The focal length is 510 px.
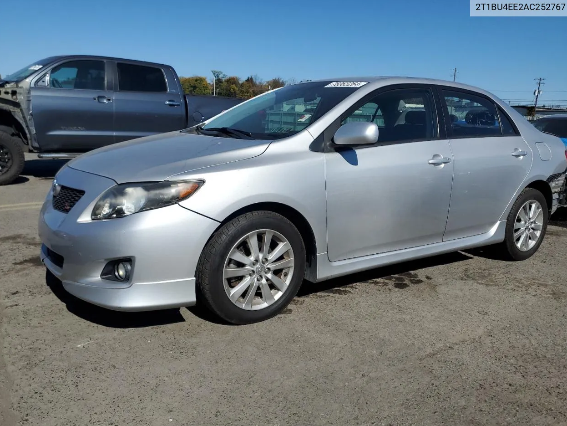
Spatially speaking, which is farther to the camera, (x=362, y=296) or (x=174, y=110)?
(x=174, y=110)

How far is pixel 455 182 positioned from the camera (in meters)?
4.10

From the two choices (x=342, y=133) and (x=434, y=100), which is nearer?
(x=342, y=133)

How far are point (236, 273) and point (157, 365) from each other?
714mm

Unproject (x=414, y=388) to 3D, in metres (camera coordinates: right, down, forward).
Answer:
(0.68, 0.91, 2.64)

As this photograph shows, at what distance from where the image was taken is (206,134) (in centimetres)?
402

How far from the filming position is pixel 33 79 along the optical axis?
7.65 meters

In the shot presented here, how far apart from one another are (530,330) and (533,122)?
6.09 meters

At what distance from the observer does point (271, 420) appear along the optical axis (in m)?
2.35

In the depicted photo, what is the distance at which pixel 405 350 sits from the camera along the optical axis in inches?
120

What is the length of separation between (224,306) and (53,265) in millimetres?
1132

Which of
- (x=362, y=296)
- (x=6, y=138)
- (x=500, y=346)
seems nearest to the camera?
(x=500, y=346)

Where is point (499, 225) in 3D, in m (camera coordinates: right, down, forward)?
(1.96, 0.12, 4.61)

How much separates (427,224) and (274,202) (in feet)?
4.74

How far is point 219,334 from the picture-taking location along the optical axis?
124 inches

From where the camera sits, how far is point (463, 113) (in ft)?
14.5

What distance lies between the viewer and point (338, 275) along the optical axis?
11.9 ft

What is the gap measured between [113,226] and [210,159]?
0.71 m

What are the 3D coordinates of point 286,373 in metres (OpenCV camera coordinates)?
(0.01, 0.87, 2.74)

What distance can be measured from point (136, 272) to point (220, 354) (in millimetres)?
673

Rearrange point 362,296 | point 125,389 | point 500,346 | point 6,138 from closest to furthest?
point 125,389 → point 500,346 → point 362,296 → point 6,138

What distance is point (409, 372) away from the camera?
110 inches
